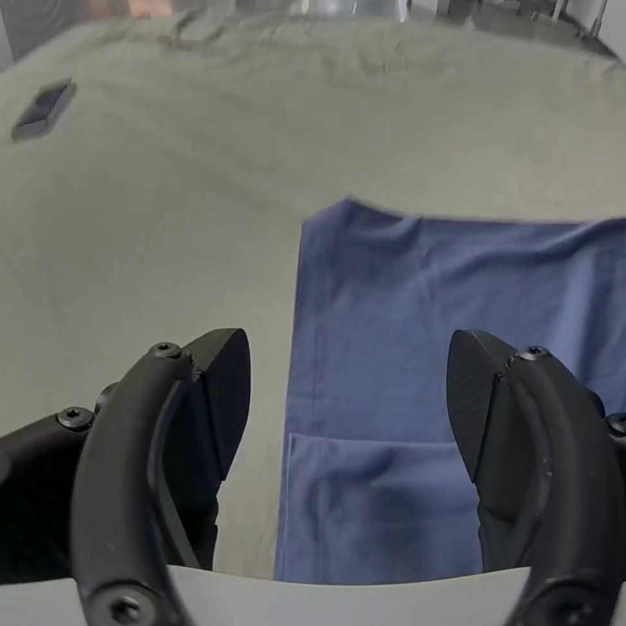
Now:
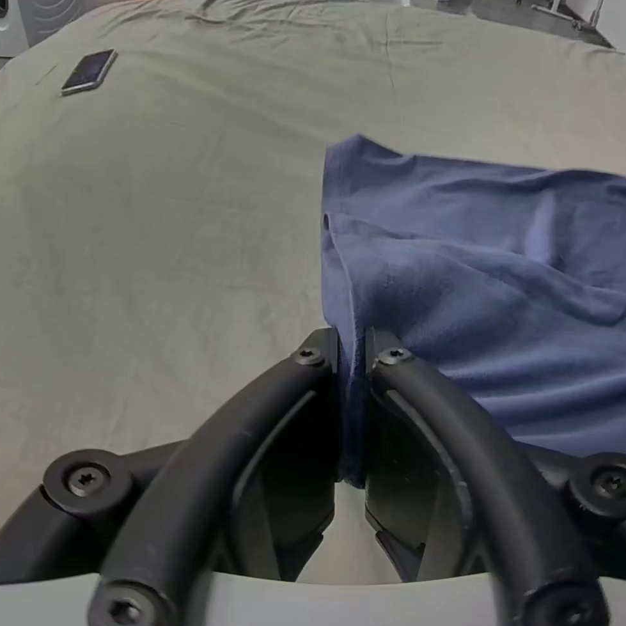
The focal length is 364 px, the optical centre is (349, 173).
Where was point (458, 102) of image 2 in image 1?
[472, 143]
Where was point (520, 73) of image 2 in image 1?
[540, 99]
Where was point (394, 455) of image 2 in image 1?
on the gripper
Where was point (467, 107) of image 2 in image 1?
[484, 148]
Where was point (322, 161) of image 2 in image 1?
[297, 244]
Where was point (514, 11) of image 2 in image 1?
[514, 21]
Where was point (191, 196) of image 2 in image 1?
[132, 291]
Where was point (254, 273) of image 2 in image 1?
hidden
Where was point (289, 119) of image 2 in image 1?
[260, 175]
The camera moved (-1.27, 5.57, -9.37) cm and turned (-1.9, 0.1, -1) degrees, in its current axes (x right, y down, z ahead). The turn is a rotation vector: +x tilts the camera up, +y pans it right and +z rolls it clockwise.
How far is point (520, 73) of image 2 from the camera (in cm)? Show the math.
In image 1: (540, 99)
Lens distortion: too large to triangulate
Estimated depth: about 61.8 cm
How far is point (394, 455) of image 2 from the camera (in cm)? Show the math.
In image 1: it moves with the camera, so can't triangulate
Estimated depth: about 7.0 cm
